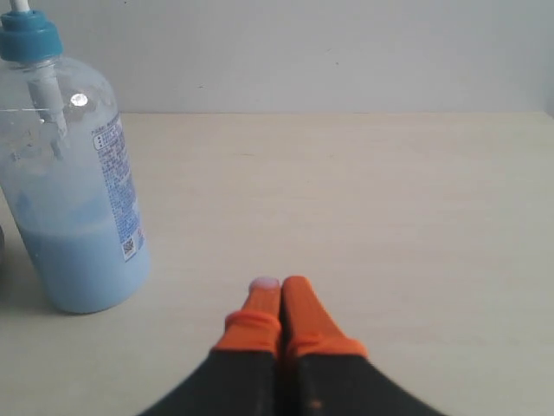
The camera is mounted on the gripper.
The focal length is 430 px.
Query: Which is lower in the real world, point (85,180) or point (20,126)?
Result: point (85,180)
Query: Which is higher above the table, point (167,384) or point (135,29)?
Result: point (135,29)
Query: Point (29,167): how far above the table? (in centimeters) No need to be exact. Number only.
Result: 14
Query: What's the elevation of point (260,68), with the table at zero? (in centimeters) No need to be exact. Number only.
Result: 7
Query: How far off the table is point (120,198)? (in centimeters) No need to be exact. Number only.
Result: 10
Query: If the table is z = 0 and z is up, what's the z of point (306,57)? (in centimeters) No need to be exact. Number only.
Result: 9
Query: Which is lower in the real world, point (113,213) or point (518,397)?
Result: point (518,397)
